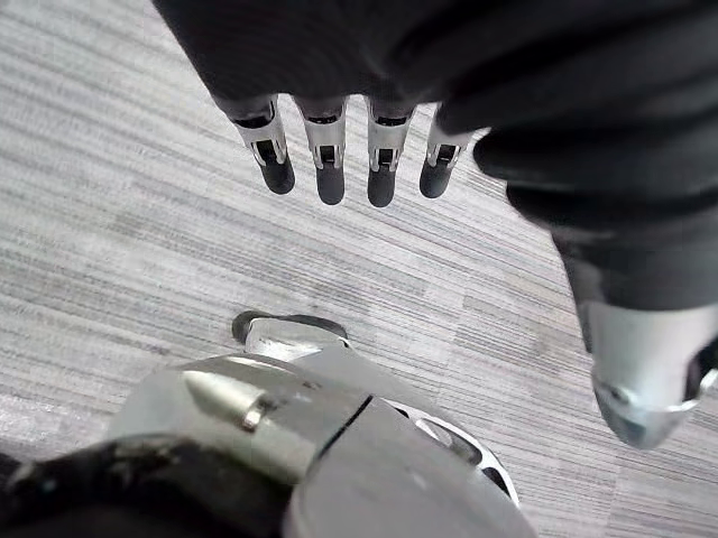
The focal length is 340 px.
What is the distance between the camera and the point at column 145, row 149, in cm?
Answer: around 49.8cm
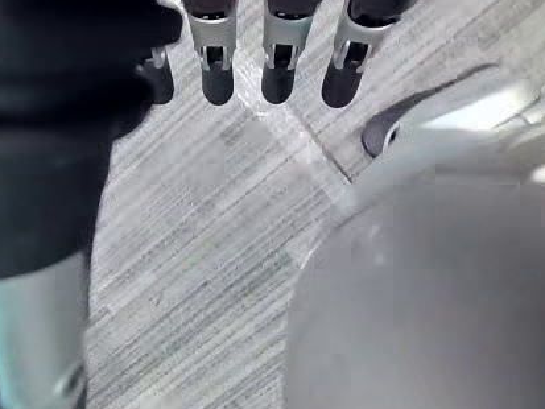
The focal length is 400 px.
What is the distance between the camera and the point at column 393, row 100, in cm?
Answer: around 55.7cm
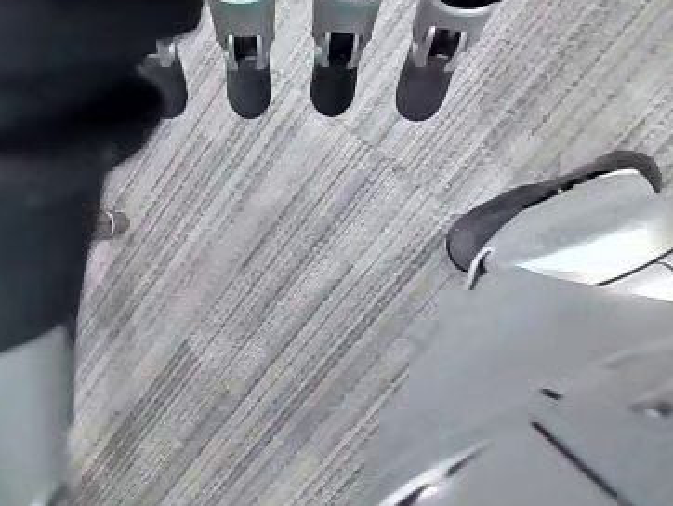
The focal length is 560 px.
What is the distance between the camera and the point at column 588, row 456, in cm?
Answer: around 11.8cm
